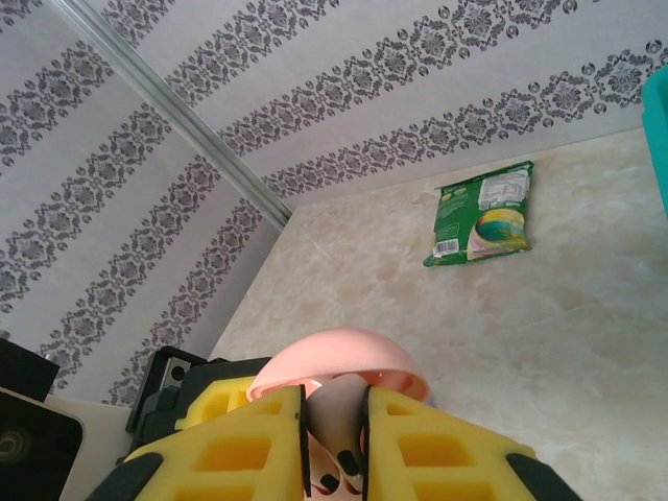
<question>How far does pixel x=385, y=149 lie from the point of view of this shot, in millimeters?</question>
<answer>699 millimeters</answer>
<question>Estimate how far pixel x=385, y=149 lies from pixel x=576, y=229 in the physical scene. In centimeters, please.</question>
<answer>33.7 centimeters</answer>
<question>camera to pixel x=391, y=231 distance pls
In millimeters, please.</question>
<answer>675 millimeters</answer>
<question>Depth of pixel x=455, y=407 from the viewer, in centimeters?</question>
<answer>41.7 centimeters</answer>
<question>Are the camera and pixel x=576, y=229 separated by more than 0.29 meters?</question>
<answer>yep</answer>
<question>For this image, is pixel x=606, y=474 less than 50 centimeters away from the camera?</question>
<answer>yep</answer>
